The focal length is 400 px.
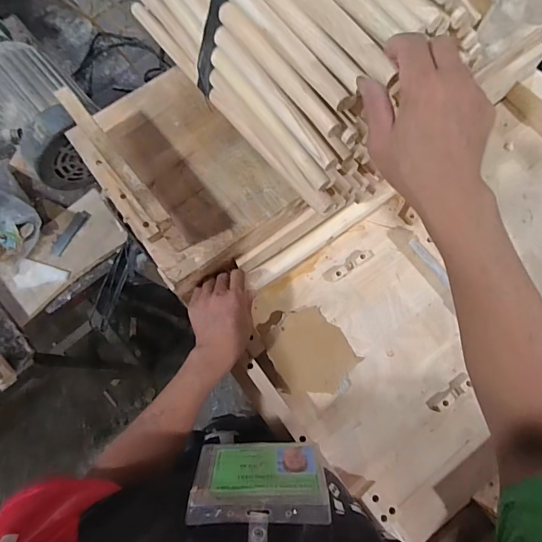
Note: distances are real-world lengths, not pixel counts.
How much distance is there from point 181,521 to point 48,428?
1519 mm

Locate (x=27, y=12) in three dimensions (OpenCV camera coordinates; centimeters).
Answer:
(-63.9, -67.8, 107.7)

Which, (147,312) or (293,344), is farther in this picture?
(147,312)

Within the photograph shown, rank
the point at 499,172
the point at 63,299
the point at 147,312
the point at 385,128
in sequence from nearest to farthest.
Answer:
the point at 385,128
the point at 499,172
the point at 63,299
the point at 147,312

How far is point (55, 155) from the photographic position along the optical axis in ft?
2.41

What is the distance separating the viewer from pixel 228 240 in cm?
57.1

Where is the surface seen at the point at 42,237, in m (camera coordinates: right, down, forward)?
(-0.499, -0.072, 0.880)

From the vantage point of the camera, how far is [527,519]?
0.900ft

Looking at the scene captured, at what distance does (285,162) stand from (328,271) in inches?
11.05

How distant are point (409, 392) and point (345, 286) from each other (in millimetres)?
207

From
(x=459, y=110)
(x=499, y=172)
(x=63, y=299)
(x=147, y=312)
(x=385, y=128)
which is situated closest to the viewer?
(x=459, y=110)

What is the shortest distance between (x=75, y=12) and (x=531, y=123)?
112.1cm

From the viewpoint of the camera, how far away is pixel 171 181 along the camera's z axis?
59.5cm

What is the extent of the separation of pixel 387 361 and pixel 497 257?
15.27 inches

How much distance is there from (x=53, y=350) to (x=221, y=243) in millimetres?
1242

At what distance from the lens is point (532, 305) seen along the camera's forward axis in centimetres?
30.7

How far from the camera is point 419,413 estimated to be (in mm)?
634

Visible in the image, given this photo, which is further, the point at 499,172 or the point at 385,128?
the point at 499,172

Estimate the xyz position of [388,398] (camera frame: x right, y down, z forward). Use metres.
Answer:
(0.195, 0.212, 0.645)

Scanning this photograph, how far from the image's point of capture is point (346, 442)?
24.73 inches

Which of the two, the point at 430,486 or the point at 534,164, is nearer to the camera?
the point at 430,486

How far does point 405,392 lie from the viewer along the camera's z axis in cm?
64.6

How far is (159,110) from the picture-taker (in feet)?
2.07
